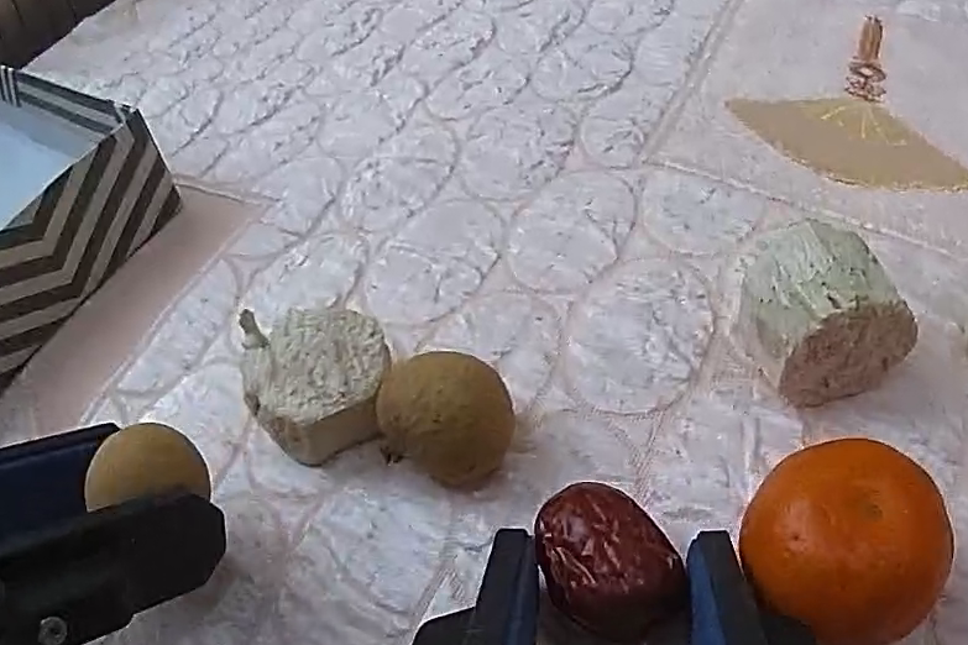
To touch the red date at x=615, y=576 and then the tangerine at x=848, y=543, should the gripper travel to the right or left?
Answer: right
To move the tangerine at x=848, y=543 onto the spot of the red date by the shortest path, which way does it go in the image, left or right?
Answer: left
